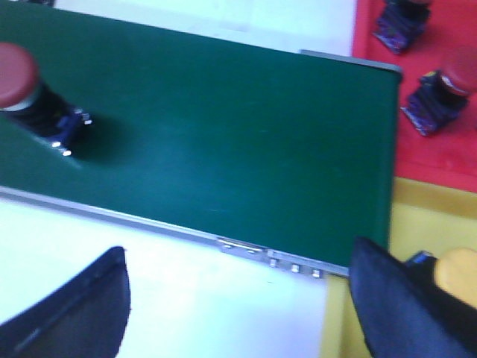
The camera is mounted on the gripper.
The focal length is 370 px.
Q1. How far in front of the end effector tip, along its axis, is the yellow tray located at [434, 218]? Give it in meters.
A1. 0.183

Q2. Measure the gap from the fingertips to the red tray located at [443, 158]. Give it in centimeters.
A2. 28.2

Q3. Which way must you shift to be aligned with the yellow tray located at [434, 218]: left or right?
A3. right

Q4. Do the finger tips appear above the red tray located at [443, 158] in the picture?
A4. no

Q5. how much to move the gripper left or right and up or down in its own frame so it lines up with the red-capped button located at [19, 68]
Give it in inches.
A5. left by 4.7, up by 2.1

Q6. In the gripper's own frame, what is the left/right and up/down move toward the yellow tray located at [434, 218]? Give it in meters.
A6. right by 0.164, down by 0.077

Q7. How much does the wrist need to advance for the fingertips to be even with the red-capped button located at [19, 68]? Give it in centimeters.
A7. 10.4

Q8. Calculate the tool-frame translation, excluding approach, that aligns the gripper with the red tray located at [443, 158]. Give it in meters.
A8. right by 0.179, down by 0.035

